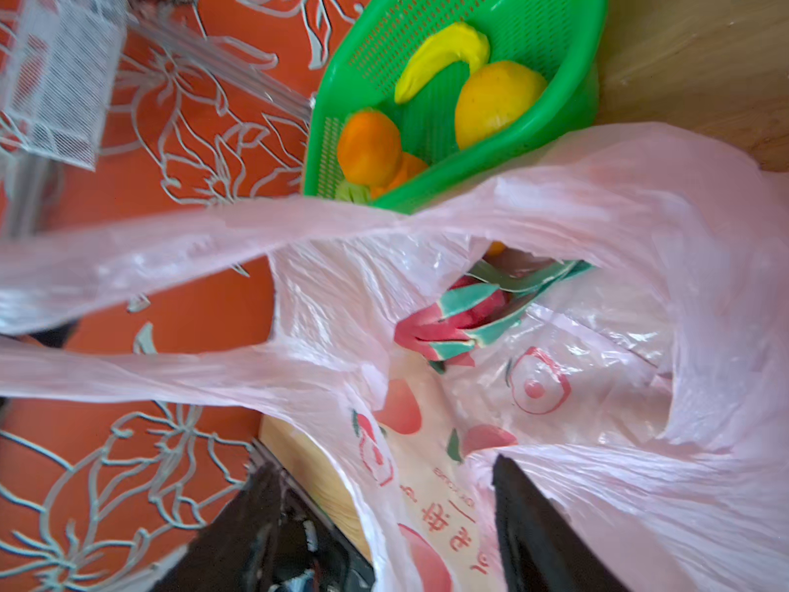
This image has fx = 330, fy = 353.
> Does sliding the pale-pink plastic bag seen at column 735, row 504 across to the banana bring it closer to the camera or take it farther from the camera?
farther
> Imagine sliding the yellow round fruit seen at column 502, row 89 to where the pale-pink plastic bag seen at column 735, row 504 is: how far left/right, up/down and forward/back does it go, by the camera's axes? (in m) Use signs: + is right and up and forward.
[0.038, -0.213, -0.132]
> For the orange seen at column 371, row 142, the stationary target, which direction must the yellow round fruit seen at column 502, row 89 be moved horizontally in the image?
left
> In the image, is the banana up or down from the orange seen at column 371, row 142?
up
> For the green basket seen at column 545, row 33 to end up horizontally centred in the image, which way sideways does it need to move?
left
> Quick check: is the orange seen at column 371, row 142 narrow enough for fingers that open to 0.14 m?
yes
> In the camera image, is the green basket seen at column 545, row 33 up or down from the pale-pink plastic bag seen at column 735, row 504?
up
